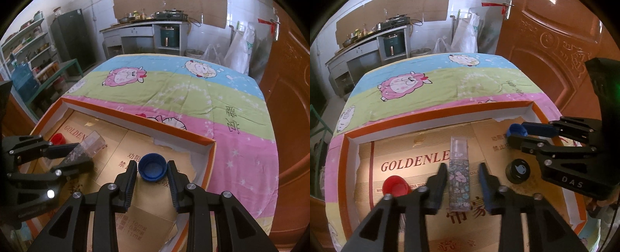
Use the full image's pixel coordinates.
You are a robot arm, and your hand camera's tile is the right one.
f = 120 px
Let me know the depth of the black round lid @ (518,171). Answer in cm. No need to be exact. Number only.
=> 12
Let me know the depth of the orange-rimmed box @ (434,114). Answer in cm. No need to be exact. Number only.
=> 14
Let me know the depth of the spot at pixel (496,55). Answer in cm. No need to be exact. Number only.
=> 74
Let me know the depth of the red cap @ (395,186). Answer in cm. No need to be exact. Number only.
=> 10
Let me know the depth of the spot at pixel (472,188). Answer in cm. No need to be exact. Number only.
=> 12
